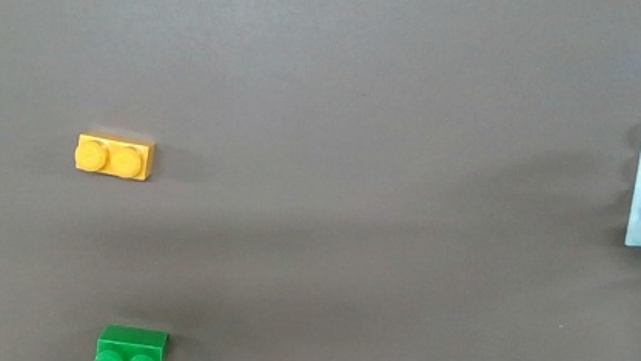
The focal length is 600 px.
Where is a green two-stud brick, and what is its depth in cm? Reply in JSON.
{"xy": [125, 349], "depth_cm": 57.4}
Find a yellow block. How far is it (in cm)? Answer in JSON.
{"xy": [102, 153], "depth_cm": 52.9}
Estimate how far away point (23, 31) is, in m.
0.545
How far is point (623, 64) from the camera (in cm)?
55.1
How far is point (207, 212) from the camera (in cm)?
58.4
